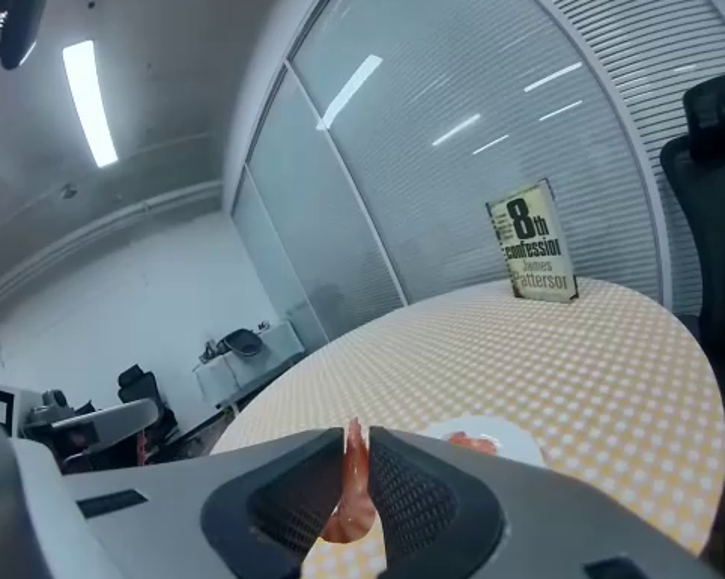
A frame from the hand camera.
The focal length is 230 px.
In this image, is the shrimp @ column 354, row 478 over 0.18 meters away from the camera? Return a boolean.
false
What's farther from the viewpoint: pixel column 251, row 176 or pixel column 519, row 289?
pixel column 251, row 176
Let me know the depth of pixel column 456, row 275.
0.96 meters
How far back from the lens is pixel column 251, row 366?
2.27 meters
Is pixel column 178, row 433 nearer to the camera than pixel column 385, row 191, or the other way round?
pixel column 385, row 191
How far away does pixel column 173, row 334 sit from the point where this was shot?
2.22 meters
